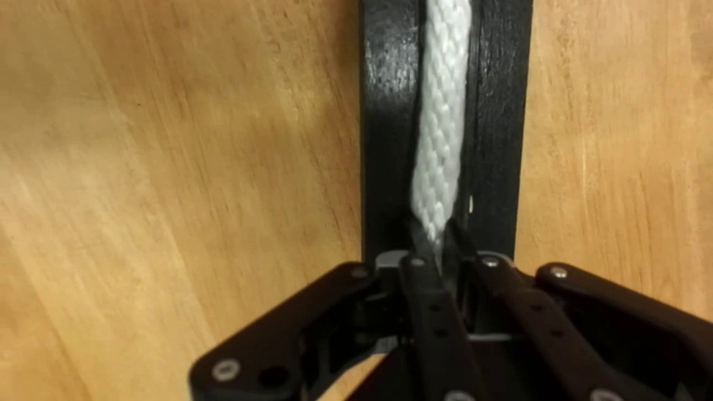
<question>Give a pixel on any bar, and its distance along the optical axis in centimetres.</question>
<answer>(390, 145), 16.4 cm</answer>
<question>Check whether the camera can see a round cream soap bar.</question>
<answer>no</answer>
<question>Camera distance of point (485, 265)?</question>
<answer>12.6 cm</answer>
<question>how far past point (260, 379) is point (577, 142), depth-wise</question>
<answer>15.1 cm</answer>
